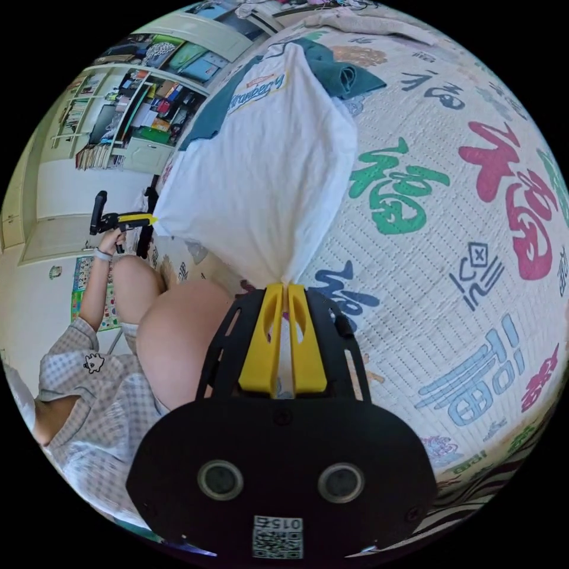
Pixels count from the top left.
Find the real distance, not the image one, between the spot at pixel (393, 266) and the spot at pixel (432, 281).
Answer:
Approx. 48 mm
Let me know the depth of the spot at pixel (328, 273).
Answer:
Approx. 199 mm
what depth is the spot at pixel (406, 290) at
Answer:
Approx. 153 mm
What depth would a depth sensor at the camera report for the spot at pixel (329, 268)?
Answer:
Approx. 197 mm
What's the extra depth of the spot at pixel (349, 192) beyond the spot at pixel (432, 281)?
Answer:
Approx. 32 mm
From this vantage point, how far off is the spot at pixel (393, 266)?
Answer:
Approx. 157 mm
